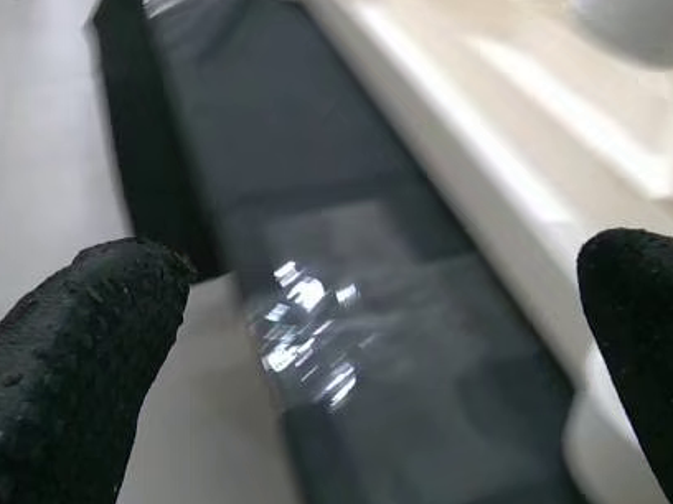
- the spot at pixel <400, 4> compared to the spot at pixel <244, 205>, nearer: spot at pixel <244, 205>
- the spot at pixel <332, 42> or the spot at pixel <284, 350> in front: spot at pixel <284, 350>
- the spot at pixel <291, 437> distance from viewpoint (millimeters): 208
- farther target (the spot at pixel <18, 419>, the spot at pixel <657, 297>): spot at pixel <657, 297>
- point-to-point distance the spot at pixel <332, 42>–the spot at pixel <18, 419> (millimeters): 431
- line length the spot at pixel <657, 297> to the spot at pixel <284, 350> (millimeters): 167
